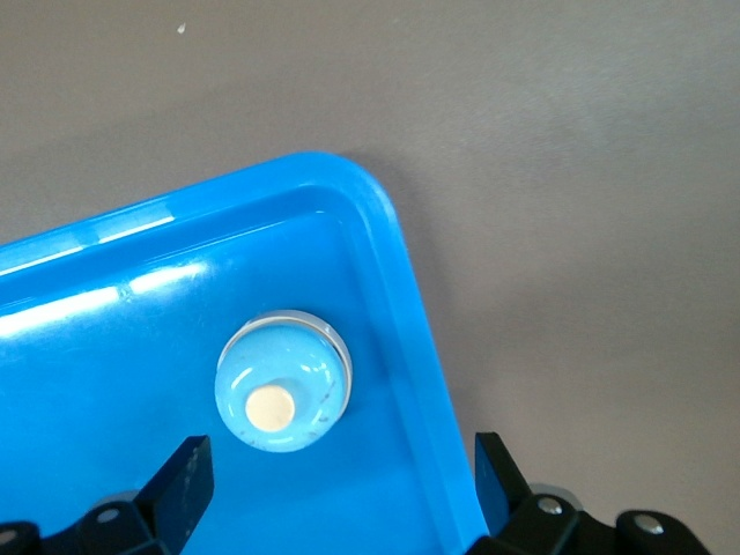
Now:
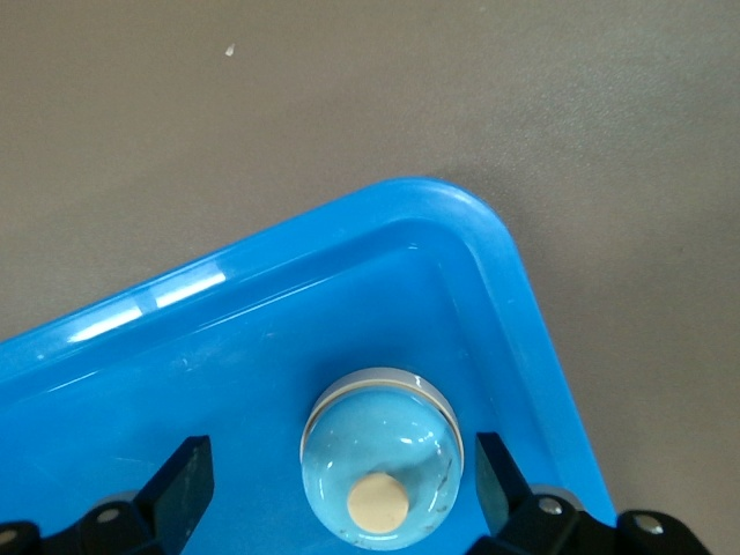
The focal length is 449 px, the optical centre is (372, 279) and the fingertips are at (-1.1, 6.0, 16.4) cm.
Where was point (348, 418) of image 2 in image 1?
[257, 344]
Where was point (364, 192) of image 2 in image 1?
[282, 160]
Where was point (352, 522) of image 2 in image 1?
[248, 421]
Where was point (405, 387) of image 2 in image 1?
[309, 327]
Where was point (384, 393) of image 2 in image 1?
[289, 328]
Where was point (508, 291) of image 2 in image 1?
[390, 255]
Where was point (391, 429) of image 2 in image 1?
[291, 355]
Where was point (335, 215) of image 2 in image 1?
[257, 176]
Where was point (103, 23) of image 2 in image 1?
out of view
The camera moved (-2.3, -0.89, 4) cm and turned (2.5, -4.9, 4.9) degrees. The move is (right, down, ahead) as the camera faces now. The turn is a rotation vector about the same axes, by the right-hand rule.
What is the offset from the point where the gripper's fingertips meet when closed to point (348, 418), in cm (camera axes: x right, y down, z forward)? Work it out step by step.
Match in image 1: (257, 344)
Lens distortion: small
Corrected for the turn = (257, 344) rotated by (-2.5, 4.9, -4.9) degrees = (303, 371)
Shift in y = 371 − 418 = -47 px
Pixels from centre = 371 − 279 = 92 px
Depth = (focal length × move down − pixels from centre × move ahead) / shift = (449 × (-0.89) − 92 × 4) / (-47) = (-399.61 − 368) / (-47) = -767.61 / (-47) = 16.3 cm
Right of the camera = (x − centre x) × depth / focal length = (348 − 372) × 16.3 / 449 = -0.9 cm
Down from the camera = (y − centre y) × depth / focal length = (418 − 279) × 16.3 / 449 = 5.0 cm
From the fingertips = (right, down, depth) − fingertips = (-0.9, 5.0, 16.3) − (-1.1, 6.0, 16.4) = (0.2, -1.0, -0.1) cm
Between the fingers? yes
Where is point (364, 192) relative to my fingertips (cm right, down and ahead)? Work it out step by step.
Match in image 1: (282, 160)
Lens distortion: small
Corrected for the turn = (282, 160) rotated by (-2.5, 4.9, -4.9) degrees = (313, 189)
Shift in x = 313 − 364 = -51 px
Pixels from centre = 313 − 372 = -59 px
Depth = (focal length × move right − pixels from centre × move ahead) / shift = (449 × (-2.3) − (-59) × 4) / (-51) = (-1032.7 − (-236)) / (-51) = -796.7 / (-51) = 15.6 cm
Right of the camera = (x − centre x) × depth / focal length = (364 − 372) × 15.6 / 449 = -0.3 cm
Down from the camera = (y − centre y) × depth / focal length = (192 − 279) × 15.6 / 449 = -3.0 cm
From the fingertips = (right, down, depth) − fingertips = (-0.3, -3.0, 15.6) − (-1.1, 6.0, 16.4) = (0.8, -9.0, -0.8) cm
Between the fingers? no
